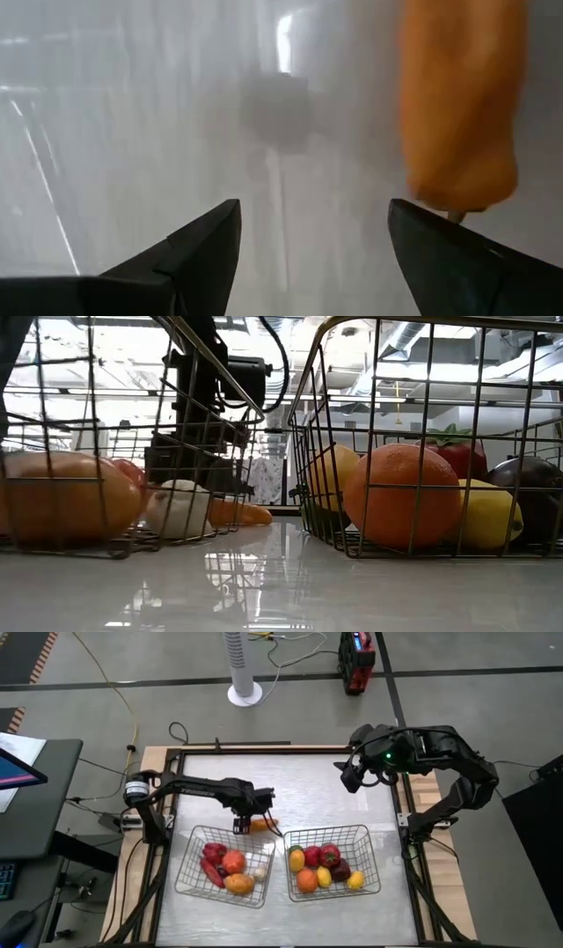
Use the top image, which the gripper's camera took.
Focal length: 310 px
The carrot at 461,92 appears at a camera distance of 8.9 cm.
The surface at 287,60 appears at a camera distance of 13.1 cm.
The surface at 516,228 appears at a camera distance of 13.4 cm.
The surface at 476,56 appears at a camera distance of 8.5 cm.
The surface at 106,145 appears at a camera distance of 16.6 cm.
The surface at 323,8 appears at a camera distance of 12.1 cm.
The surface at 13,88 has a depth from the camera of 16.6 cm.
